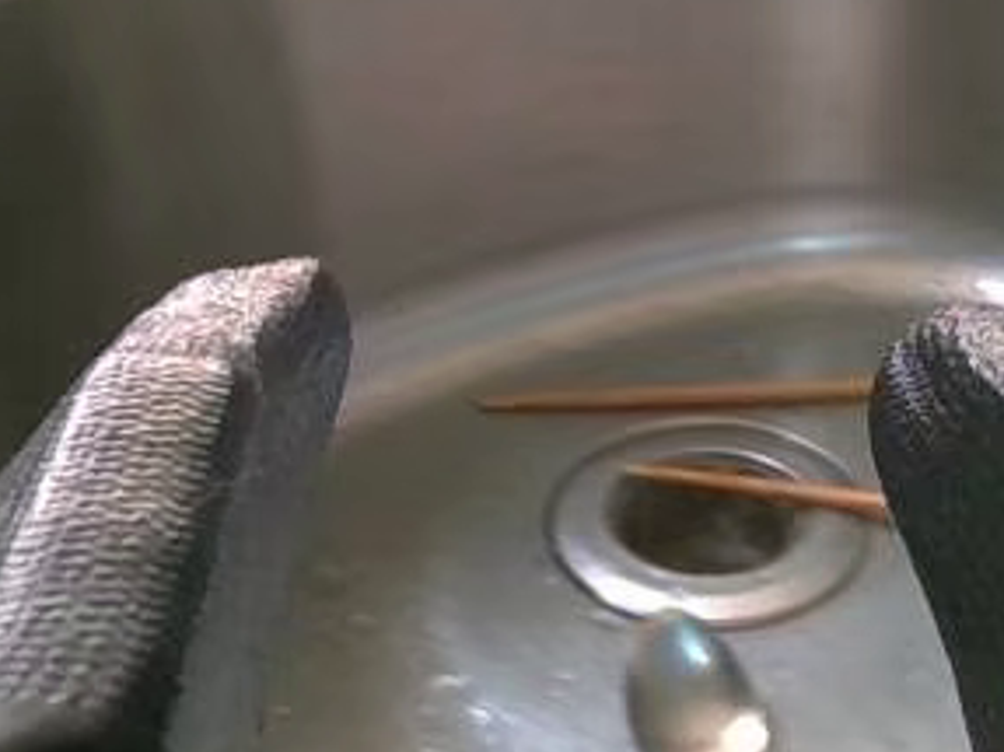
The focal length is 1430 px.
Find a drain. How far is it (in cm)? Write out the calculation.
Position in the image: (648, 547)
Endpoints: (547, 522), (858, 522)
Span in the image = 858 − 547 = 311 px
Physical span ≈ 10.2 cm
Depth = focal length × physical span ÷ span in the image = 1430 × 10.2 ÷ 311 = 46.9 cm
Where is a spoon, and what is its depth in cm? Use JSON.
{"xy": [697, 711], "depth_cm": 37.2}
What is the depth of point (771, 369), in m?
0.54
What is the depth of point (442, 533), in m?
0.47
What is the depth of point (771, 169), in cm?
58.5
